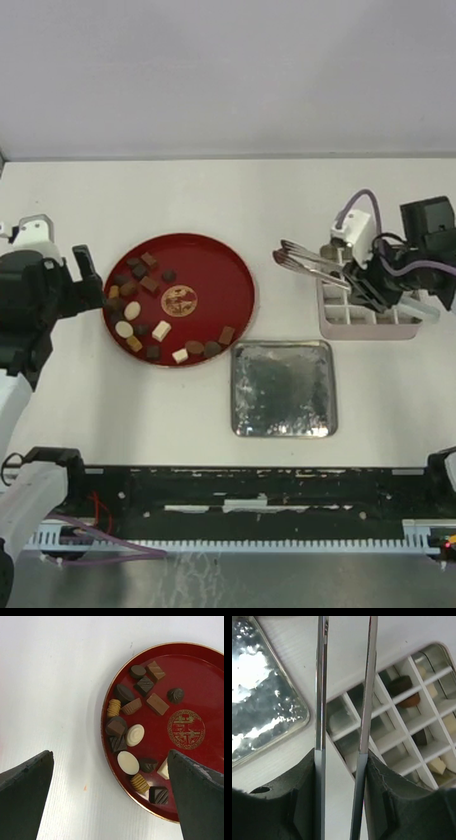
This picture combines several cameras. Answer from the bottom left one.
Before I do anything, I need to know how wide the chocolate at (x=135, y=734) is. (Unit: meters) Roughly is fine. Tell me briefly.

0.03 m, roughly.

